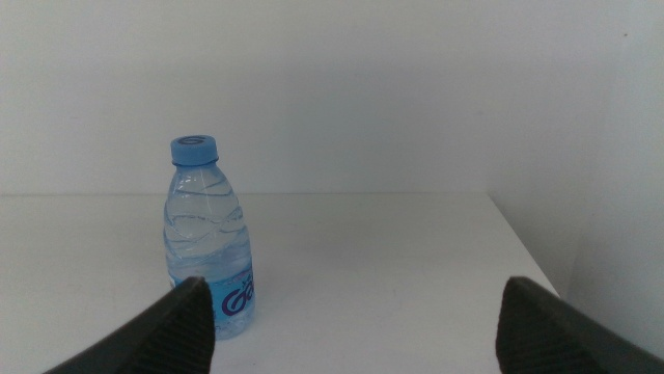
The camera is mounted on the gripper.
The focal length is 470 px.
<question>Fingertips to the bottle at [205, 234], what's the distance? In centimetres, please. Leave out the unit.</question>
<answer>24.5</answer>
